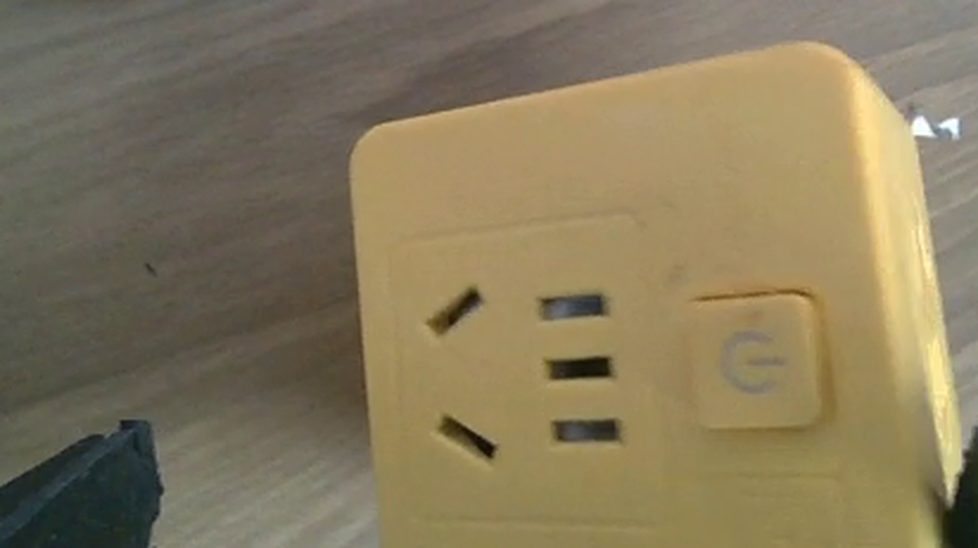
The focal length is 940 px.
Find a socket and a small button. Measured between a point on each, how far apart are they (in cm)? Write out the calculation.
Socket: pixel (668, 428), depth ≈ 8.5 cm
Small button: pixel (758, 340), depth ≈ 8.0 cm
Difference in the image plane ≈ 1.1 cm
Depth difference = 8.5 − 8.0 = 0.5 cm
Straight-line distance = √(difference in the image plane² + depth difference²) = √(1.1² + 0.5²) = 1.2 cm
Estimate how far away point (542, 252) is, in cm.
9.0
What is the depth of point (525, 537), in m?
0.09
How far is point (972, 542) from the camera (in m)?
0.08
